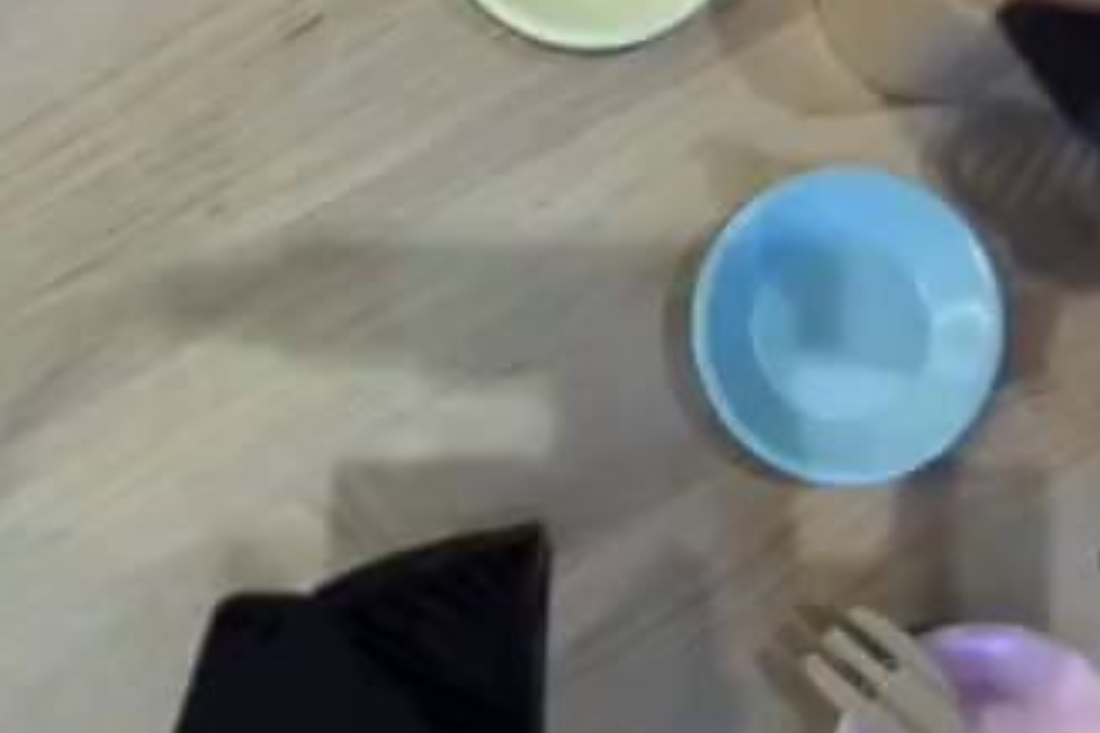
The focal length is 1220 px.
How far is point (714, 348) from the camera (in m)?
0.307
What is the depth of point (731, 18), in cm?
31.5
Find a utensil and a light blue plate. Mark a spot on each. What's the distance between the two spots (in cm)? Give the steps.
Utensil: at (876, 674), depth ≈ 30.5 cm
Light blue plate: at (846, 294), depth ≈ 31.5 cm
Difference in the image plane ≈ 9.6 cm
Depth difference = 31.5 - 30.5 = 1.0 cm
Total distance = sqrt(difference in the image plane^2 + depth difference^2) = sqrt(9.6^2 + 1.0^2) = 9.7 cm
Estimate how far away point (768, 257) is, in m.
0.312
